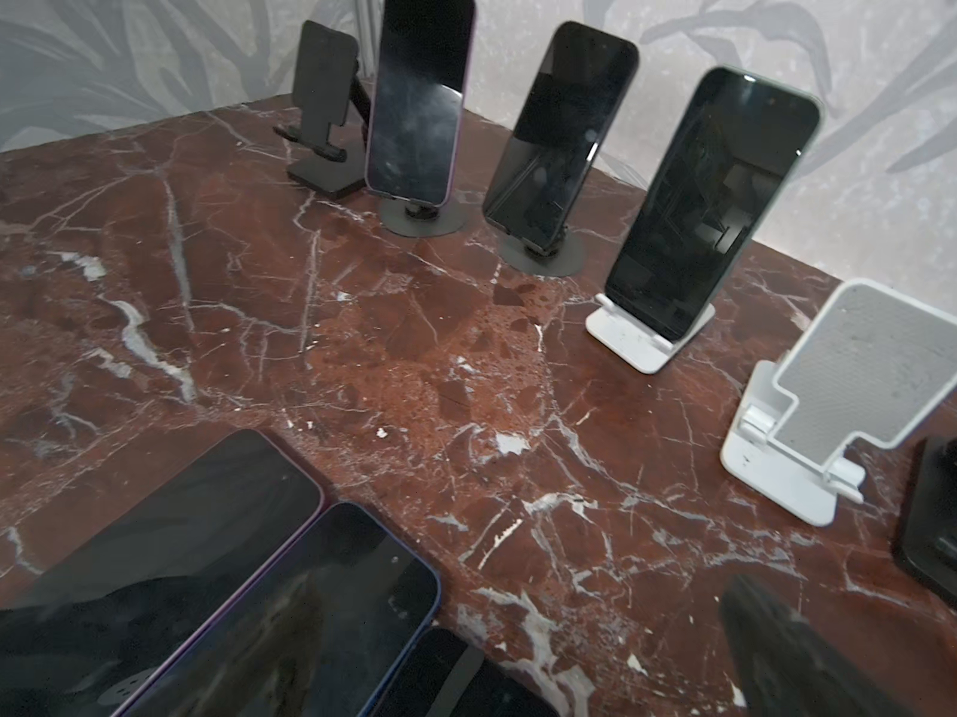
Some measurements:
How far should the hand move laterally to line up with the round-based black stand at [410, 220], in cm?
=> For the round-based black stand at [410, 220]: 10.8 centimeters to the left.
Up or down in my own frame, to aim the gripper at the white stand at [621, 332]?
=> In the gripper's own frame, the vertical direction toward the white stand at [621, 332] is down.
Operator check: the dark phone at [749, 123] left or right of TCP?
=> For the dark phone at [749, 123], it's right.
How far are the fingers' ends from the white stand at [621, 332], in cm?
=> roughly 24.2 centimeters
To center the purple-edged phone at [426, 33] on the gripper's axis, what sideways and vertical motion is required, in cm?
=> In gripper coordinates, pointing the fingers straight at the purple-edged phone at [426, 33] calls for a shift of 7.4 centimeters to the left and 16.0 centimeters up.
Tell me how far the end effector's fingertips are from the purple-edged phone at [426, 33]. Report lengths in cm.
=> My estimate: 36.4 centimeters.
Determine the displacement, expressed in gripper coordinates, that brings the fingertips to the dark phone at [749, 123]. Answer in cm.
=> In the end effector's own frame, reaching the dark phone at [749, 123] takes a move of 12.7 centimeters to the right, 9.9 centimeters up and 19.7 centimeters forward.
